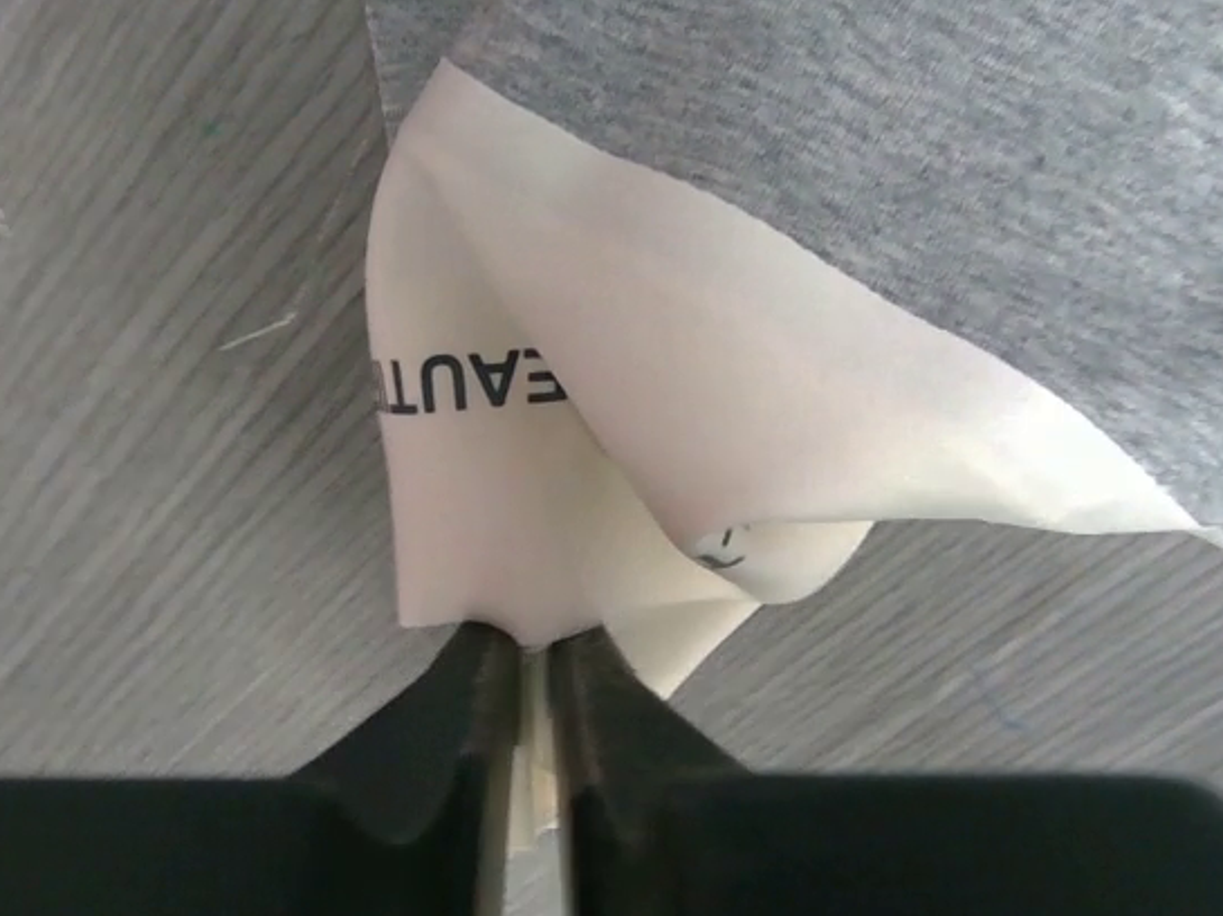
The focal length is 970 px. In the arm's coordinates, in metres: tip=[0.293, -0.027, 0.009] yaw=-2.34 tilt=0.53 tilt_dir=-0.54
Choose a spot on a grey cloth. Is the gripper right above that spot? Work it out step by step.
Grey cloth: pixel (1152, 162)
Where the gripper would land: (532, 617)
Gap right in the picture ≈ 0.075 m
Gap up in the picture ≈ 0.067 m
Picture right, in the arm's axes = (cos(yaw), sin(yaw)) = (cos(-2.34), sin(-2.34)) = (-0.696, -0.718)
Picture up, in the arm's axes = (-sin(yaw), cos(yaw)) = (0.718, -0.696)
Move = gap right · picture right + gap up · picture up = 0.075 · (-0.696, -0.718) + 0.067 · (0.718, -0.696) = (-0.004, -0.100) m
Target = tip + move = (0.293, -0.027) + (-0.004, -0.100) = (0.289, -0.127) m
Distance to move = √((-0.004)² + (-0.100)²) = 0.100 m
Lined up (within 0.02 m)? 0.100 ≥ 0.02, so no
